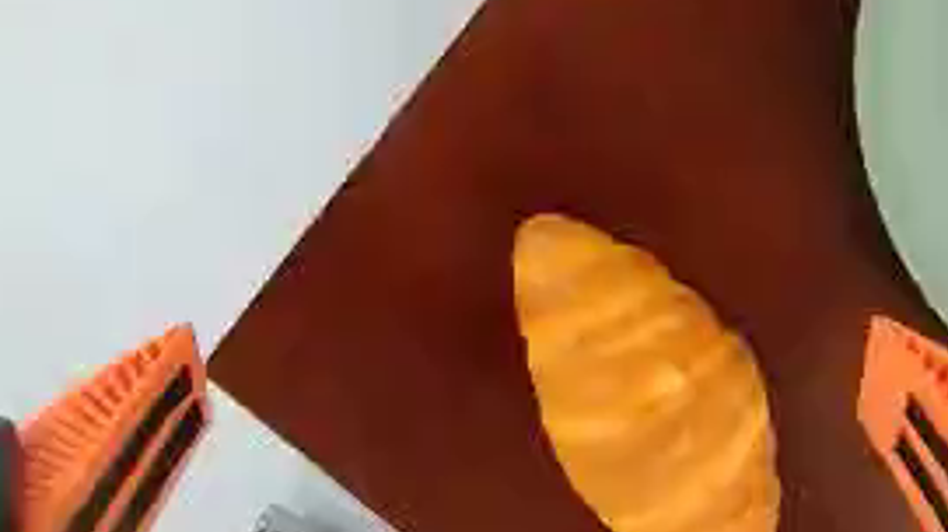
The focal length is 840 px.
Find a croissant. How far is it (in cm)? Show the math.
Position in the image: (652, 393)
Edges: (554, 445), (762, 397)
Size in pixels = √((762 - 554)² + (445 - 397)²) = 213 px
Physical size ≈ 6.4 cm
Distance = focal length · physical size / size in pixels = 840 · 6.4 / 213 = 25.2 cm
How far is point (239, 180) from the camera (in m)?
1.007
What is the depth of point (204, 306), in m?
1.008
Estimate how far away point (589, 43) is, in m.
0.291
